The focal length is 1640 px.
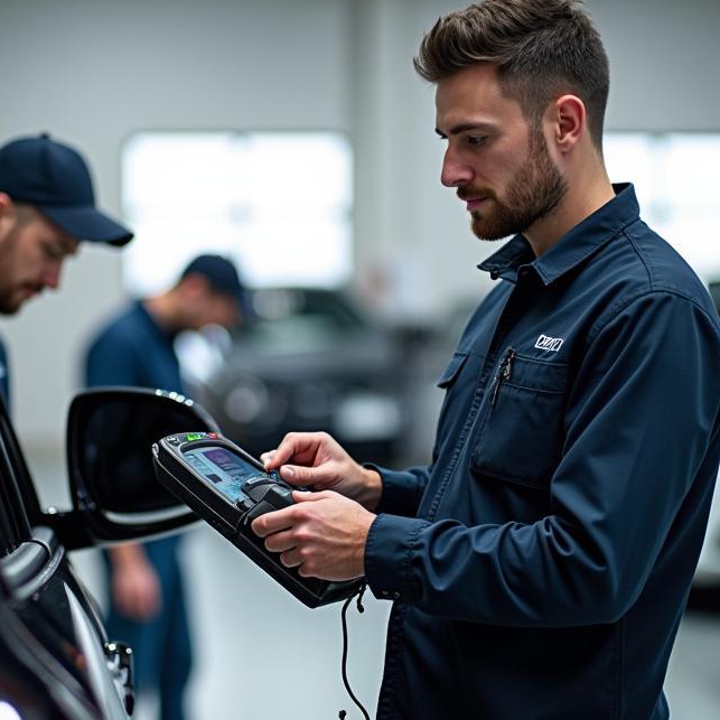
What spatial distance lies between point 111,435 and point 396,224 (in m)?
16.0

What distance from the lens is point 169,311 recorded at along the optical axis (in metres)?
5.00

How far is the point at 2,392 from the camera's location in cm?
280

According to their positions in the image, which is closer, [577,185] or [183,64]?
[577,185]

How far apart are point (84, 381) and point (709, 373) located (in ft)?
11.1

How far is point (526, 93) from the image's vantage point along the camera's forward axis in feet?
6.82

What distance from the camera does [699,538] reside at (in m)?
2.07

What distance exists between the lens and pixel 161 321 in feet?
16.5

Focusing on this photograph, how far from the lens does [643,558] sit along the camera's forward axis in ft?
6.26

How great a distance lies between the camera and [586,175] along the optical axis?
2.13 m

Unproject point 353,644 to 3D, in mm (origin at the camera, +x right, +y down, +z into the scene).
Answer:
(-32, 1348, 7738)

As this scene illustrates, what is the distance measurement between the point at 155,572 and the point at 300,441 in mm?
2715

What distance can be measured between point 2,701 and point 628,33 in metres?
18.8

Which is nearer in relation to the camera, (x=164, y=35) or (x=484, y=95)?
(x=484, y=95)

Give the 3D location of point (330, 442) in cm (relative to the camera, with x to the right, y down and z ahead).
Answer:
(-4, 12, 231)

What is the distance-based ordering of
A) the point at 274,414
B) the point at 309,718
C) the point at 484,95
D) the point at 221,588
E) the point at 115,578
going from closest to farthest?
the point at 484,95 → the point at 115,578 → the point at 309,718 → the point at 221,588 → the point at 274,414

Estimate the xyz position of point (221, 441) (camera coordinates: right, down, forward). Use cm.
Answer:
(-18, 11, 213)

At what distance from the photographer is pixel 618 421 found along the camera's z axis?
6.18 ft

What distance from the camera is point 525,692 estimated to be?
2025mm

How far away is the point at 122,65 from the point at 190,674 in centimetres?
1387

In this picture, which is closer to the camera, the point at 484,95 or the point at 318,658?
the point at 484,95

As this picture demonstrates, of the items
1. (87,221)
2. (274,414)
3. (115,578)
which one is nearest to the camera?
(87,221)

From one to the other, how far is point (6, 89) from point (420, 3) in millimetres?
4701
